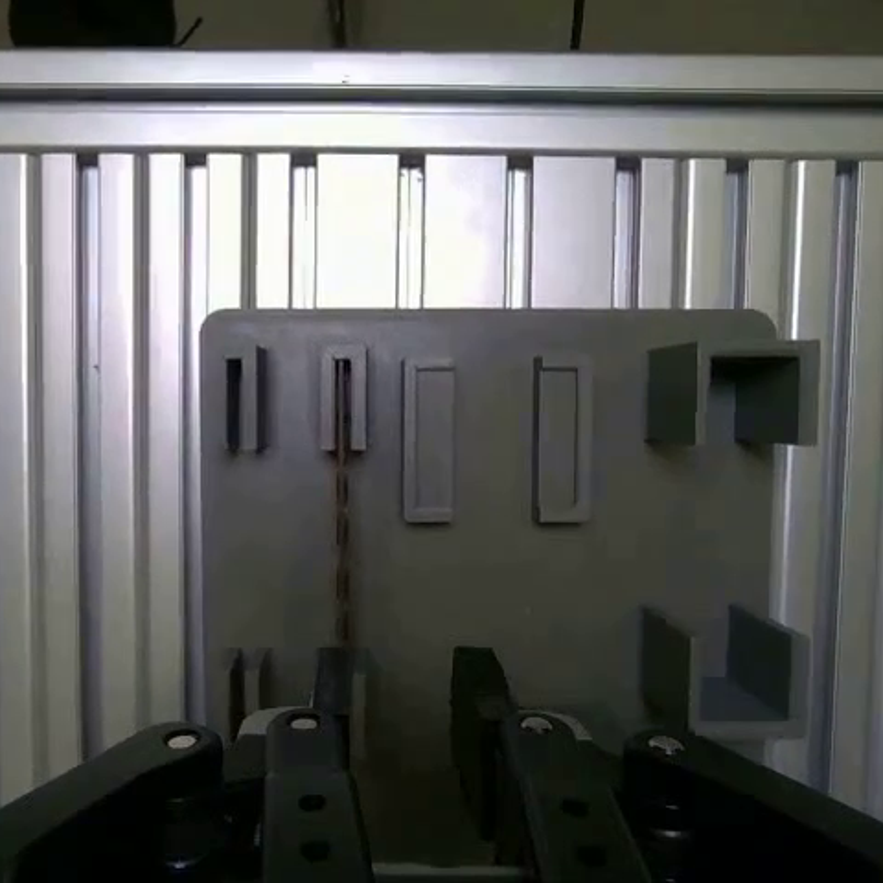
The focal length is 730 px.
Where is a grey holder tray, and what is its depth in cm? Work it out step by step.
Position in the image: (560, 468)
Edge pixels: (203, 543), (768, 543)
Size in the image = 768 - 203 = 565 px
True size ≈ 20.5 cm
Distance from the camera = focal length · true size / size in the image = 730 · 20.5 / 565 = 26.5 cm
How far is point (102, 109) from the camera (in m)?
0.265
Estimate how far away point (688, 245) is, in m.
0.264
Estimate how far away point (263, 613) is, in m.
0.263
